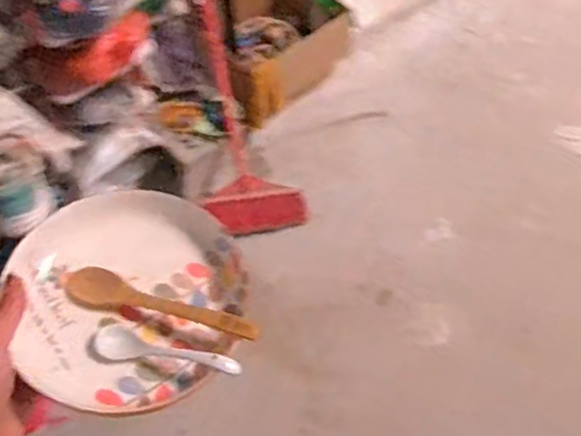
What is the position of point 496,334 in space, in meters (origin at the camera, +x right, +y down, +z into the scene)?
(0.529, 0.303, 1.587)

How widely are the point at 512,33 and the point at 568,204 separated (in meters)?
0.628

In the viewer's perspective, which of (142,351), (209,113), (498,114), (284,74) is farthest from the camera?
(498,114)

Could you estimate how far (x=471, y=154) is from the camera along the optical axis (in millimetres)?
1954

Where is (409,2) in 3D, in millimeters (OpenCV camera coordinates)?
(398, -729, 2068)

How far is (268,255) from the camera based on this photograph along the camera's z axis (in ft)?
5.122

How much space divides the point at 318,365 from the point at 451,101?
3.371 ft

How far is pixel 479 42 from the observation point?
2.099 metres

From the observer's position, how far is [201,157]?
1.503m

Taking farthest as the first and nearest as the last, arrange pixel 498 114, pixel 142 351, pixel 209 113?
pixel 498 114, pixel 209 113, pixel 142 351

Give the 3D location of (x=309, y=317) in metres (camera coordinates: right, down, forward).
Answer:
(0.045, 0.254, 1.527)

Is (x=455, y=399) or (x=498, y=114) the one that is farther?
(x=498, y=114)

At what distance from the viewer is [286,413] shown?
1.469 m

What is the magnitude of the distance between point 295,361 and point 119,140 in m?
0.689

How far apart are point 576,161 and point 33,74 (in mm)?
1634

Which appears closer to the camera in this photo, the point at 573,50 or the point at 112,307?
the point at 112,307

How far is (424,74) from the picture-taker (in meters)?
2.023

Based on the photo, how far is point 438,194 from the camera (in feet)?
5.895

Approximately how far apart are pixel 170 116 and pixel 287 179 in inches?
14.40

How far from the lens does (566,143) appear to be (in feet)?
6.481

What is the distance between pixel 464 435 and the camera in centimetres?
149.3

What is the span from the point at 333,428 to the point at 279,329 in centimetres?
27.3

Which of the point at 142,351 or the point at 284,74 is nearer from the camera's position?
the point at 142,351
